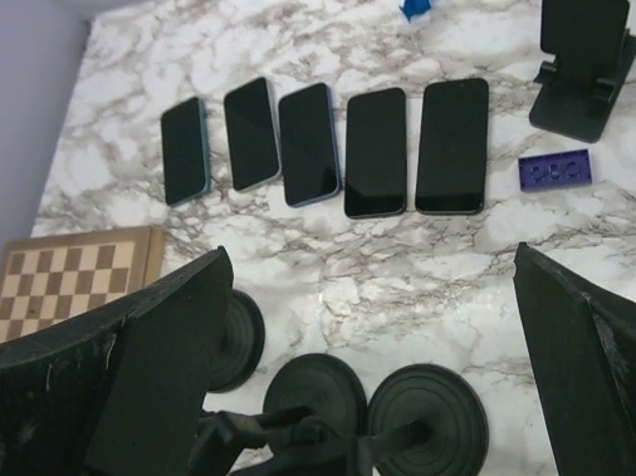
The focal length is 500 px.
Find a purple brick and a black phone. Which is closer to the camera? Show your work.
Purple brick: at (568, 168), depth ≈ 45.7 cm
Black phone: at (182, 123), depth ≈ 66.9 cm
Comparison: 45.7 < 66.9
Closer to the camera: purple brick
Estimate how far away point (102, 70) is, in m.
0.790
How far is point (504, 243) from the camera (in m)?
0.467
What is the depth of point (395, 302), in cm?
49.0
